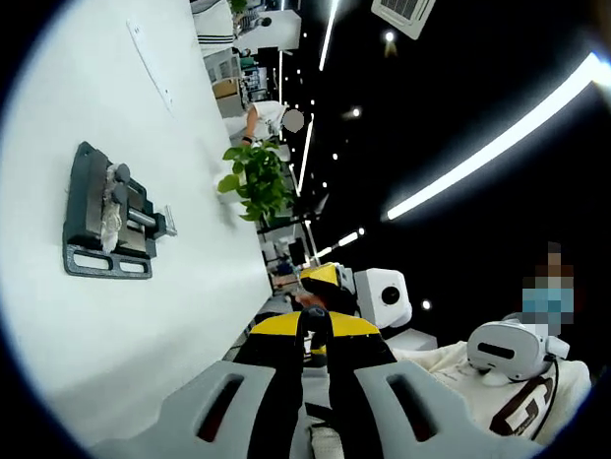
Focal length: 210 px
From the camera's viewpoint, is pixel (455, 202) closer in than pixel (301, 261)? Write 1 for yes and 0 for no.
1
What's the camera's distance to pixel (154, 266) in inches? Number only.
9.8
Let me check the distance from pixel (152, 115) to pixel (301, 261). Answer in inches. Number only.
196.7
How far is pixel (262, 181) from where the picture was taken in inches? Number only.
30.1
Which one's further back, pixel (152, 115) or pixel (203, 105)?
pixel (203, 105)
